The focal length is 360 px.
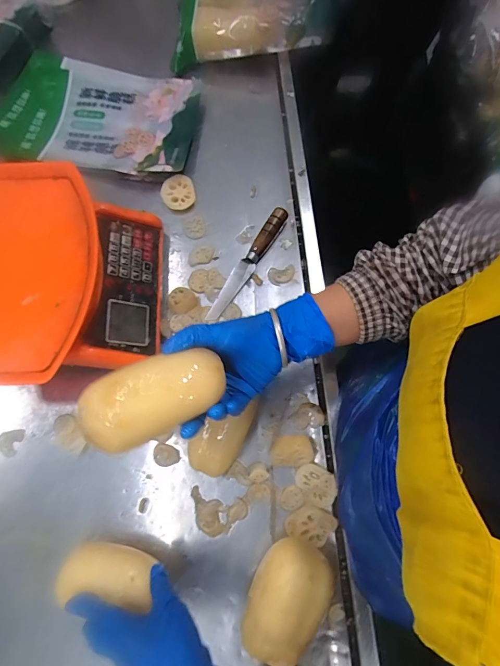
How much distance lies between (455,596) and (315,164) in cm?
105.1

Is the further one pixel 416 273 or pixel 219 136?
pixel 219 136

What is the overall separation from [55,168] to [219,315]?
0.291 meters

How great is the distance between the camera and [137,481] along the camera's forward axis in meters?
0.479

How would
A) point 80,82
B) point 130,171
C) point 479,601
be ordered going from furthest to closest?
point 80,82 → point 130,171 → point 479,601

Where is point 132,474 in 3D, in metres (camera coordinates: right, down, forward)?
(-0.158, 0.189, 0.481)

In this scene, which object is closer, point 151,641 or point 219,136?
point 151,641

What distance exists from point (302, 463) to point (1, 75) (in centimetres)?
84.0

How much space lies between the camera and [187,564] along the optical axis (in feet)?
1.487

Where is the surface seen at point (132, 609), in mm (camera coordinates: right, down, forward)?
(-122, 287, 373)

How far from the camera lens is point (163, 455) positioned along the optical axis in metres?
0.489

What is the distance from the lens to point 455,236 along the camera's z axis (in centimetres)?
32.4

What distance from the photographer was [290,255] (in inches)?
22.02

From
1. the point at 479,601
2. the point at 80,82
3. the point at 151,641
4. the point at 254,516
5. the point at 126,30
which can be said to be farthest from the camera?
the point at 126,30

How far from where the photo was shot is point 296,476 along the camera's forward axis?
0.471 meters

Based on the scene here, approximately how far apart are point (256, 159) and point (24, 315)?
43.0cm

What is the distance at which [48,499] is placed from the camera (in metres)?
0.472

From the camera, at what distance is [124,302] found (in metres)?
0.489

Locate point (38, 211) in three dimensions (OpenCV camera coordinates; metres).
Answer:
(-0.268, -0.154, 0.455)

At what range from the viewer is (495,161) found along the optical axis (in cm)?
66.2

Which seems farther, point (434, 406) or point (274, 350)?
point (274, 350)

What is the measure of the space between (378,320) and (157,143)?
1.569ft

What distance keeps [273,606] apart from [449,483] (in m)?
0.293
